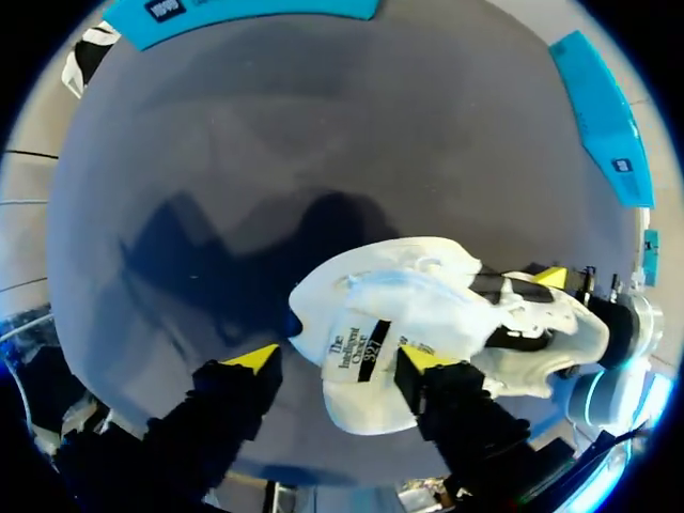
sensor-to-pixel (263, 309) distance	179 mm
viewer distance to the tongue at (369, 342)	111 mm
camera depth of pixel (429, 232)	178 mm
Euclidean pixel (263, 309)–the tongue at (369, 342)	104 mm
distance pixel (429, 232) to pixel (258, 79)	211 mm
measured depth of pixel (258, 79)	149 mm
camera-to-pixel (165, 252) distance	166 mm
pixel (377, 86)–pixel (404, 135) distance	56 mm
